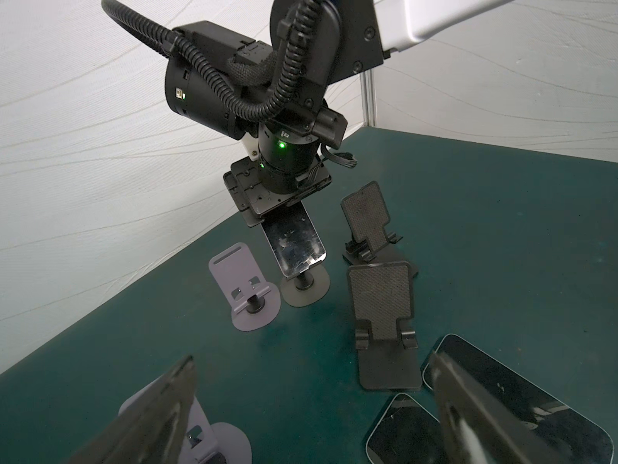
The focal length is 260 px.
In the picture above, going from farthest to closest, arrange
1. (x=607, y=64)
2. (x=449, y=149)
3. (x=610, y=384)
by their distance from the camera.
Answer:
(x=449, y=149)
(x=607, y=64)
(x=610, y=384)

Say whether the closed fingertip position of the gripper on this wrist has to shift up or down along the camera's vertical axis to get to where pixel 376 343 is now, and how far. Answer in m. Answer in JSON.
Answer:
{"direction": "down", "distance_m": 0.084}

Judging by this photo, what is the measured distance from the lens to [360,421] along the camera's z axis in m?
0.289

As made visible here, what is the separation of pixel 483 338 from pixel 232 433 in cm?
31.6

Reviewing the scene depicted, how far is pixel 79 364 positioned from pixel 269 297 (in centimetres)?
32.3

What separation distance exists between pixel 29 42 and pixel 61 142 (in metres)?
0.125

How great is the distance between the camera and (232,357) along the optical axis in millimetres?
377

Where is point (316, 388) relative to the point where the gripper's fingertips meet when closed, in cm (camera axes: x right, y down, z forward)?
(0.9, 13.1, 22.7)

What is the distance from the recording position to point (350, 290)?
0.292 metres

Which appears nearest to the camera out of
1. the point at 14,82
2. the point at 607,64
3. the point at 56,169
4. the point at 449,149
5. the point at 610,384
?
the point at 610,384

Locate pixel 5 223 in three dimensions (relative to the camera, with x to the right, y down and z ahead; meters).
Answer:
(-0.464, -0.012, 0.401)

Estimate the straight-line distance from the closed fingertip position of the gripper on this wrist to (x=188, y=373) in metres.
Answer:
0.041

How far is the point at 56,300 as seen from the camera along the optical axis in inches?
18.97

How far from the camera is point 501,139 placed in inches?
24.76

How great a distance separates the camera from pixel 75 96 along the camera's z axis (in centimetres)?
39.8

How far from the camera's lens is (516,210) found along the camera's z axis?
44.4cm

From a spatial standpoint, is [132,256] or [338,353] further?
[132,256]

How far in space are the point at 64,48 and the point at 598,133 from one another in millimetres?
946

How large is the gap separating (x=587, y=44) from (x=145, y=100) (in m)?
0.801

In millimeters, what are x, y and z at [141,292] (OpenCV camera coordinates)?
(-330, 110, 521)

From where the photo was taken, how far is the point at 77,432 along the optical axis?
354 millimetres

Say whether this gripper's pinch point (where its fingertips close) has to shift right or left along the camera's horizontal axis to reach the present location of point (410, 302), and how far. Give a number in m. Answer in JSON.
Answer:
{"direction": "right", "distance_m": 0.111}

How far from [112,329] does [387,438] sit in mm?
476

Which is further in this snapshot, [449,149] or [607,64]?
[449,149]

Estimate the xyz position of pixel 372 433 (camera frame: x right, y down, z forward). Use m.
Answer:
(0.067, 0.196, 0.278)

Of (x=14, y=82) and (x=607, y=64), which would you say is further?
(x=607, y=64)

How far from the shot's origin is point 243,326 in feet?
1.339
